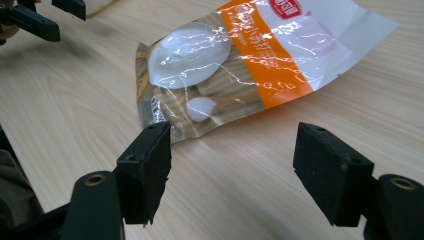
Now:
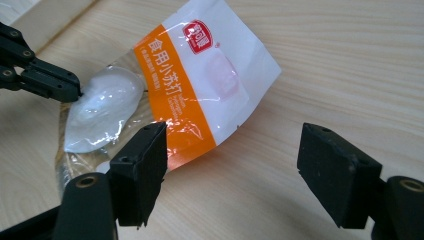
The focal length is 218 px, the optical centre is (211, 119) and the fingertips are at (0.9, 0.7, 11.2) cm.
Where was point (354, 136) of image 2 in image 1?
out of view
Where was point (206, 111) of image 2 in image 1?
[300, 65]
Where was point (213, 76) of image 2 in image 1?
[304, 38]
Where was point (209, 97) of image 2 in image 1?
[302, 54]
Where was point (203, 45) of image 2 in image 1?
[292, 13]
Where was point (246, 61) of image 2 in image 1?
[344, 25]
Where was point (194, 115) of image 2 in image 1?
[287, 67]
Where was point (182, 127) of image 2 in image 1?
[275, 75]
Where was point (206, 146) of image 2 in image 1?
[301, 92]
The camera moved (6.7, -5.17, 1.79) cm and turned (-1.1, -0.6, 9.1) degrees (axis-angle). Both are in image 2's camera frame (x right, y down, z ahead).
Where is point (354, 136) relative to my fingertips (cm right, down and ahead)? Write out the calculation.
Match in image 1: out of view, so can't triangulate
Depth by eye ≈ 14.4 cm
Right of the camera = (x - centre x) × depth / focal length = (354 - 211) × 14.4 / 218 = 9.4 cm
Down from the camera = (y - centre y) × depth / focal length = (136 - 119) × 14.4 / 218 = 1.1 cm
From the fingertips = (right, down, depth) - fingertips = (9.4, 1.1, 14.4) - (0.9, 0.7, 11.2) = (8.5, 0.4, 3.2) cm
Between the fingers? no
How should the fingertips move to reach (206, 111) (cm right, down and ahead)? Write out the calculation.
Match in image 1: (300, 65)
Lens distortion: small
Without the rotation = (300, 65) rotated by (1.1, 0.6, -9.1) degrees = (293, 47)
Disparity in x = 293 - 206 = 87 px
Pixels from centre = 293 - 211 = 82 px
Depth = (focal length × move right - pixels from centre × move ahead) / disparity = (218 × 6.7 - 82 × 1.79) / 87 = (1460.6 - 146.78) / 87 = 1313.82 / 87 = 15.1 cm
Right of the camera = (x - centre x) × depth / focal length = (206 - 211) × 15.1 / 218 = -0.3 cm
Down from the camera = (y - centre y) × depth / focal length = (111 - 119) × 15.1 / 218 = -0.6 cm
From the fingertips = (right, down, depth) - fingertips = (-0.3, -0.6, 15.1) - (0.9, 0.7, 11.2) = (-1.2, -1.3, 3.9) cm
Between the fingers? no
